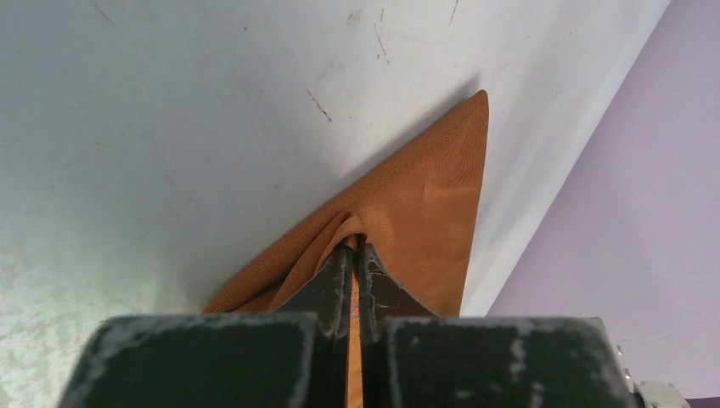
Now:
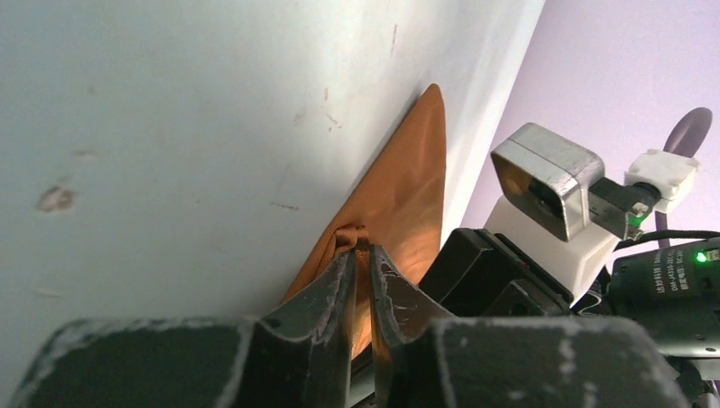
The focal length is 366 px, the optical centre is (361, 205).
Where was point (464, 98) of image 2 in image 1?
[517, 139]
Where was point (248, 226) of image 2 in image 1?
[283, 96]
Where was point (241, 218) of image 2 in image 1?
[279, 82]
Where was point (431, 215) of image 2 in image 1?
[462, 235]
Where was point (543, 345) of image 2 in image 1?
on the gripper
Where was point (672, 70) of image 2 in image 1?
out of view
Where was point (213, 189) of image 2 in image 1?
[263, 27]
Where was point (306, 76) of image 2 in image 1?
out of view
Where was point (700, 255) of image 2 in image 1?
out of view
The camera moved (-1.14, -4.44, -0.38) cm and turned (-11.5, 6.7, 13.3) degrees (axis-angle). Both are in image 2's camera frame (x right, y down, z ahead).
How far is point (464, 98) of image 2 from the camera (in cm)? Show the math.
In image 1: (517, 139)
Lens distortion: small
Without the rotation = (517, 139) rotated by (11.5, -6.7, -13.3) degrees = (449, 33)
Disparity in y = 33 - 98 = -65 px
Pixels from centre = 33 - 205 = -172 px
Depth = (focal length × move down - pixels from centre × move ahead) / disparity = (366 × (-4.44) - (-172) × (-0.38)) / (-65) = (-1625.04 - 65.36) / (-65) = -1690.4 / (-65) = 26.0 cm
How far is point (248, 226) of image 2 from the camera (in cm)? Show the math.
In image 1: (283, 96)
Lens distortion: small
Without the rotation = (283, 96) rotated by (11.5, -6.7, -13.3) degrees = (193, 34)
Disparity in y = 34 - 226 = -192 px
Pixels from centre = 34 - 205 = -171 px
Depth = (focal length × move down - pixels from centre × move ahead) / disparity = (366 × (-4.44) - (-171) × (-0.38)) / (-192) = (-1625.04 - 64.98) / (-192) = -1690.02 / (-192) = 8.8 cm
